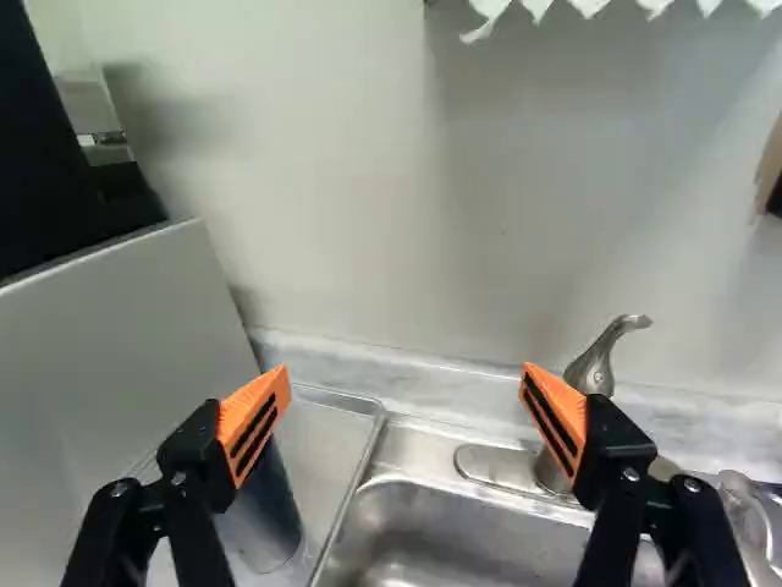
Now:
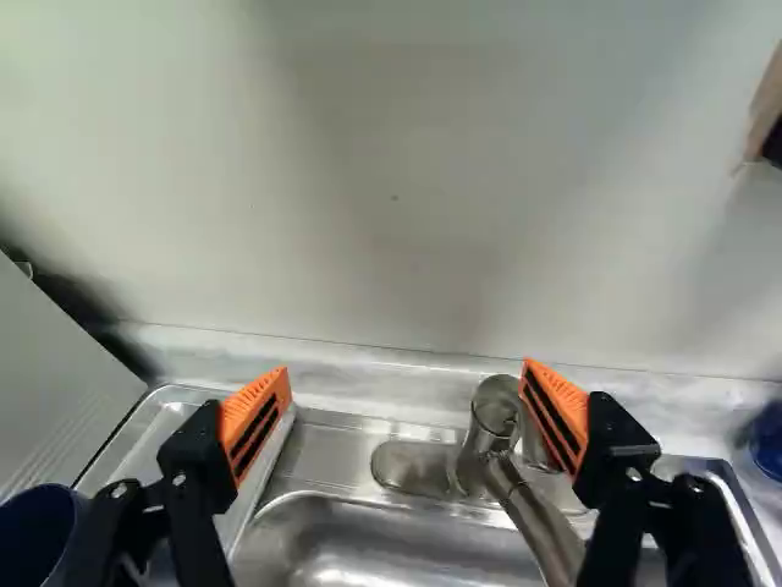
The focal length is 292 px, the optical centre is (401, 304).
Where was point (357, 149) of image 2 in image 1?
[483, 203]
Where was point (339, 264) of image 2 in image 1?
[448, 283]
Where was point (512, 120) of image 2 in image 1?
[591, 188]
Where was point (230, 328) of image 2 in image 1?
[339, 336]
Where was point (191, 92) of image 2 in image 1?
[383, 165]
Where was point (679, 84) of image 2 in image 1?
[701, 170]
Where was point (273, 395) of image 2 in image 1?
on the gripper
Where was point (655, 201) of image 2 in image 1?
[693, 243]
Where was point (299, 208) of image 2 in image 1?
[431, 240]
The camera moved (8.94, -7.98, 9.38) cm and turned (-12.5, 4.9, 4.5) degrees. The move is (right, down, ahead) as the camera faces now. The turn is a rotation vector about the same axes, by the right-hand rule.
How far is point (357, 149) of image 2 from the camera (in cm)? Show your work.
Match in image 1: (483, 203)
Lens distortion: small
Corrected for the turn = (483, 203) rotated by (12.5, -4.9, -4.5) degrees = (453, 122)
Disparity in x = 453 − 357 = 96 px
Pixels from centre = 453 − 401 = 52 px
Depth = (focal length × move right − pixels from centre × move ahead) / disparity = (292 × 8.94 − 52 × 9.38) / 96 = (2610.48 − 487.76) / 96 = 2122.72 / 96 = 22.1 cm
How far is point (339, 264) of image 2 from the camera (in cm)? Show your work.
Match in image 1: (448, 283)
Lens distortion: small
Corrected for the turn = (448, 283) rotated by (12.5, -4.9, -4.5) degrees = (420, 215)
Disparity in x = 420 − 339 = 81 px
Pixels from centre = 420 − 401 = 19 px
Depth = (focal length × move right − pixels from centre × move ahead) / disparity = (292 × 8.94 − 19 × 9.38) / 81 = (2610.48 − 178.22) / 81 = 2432.26 / 81 = 30.0 cm
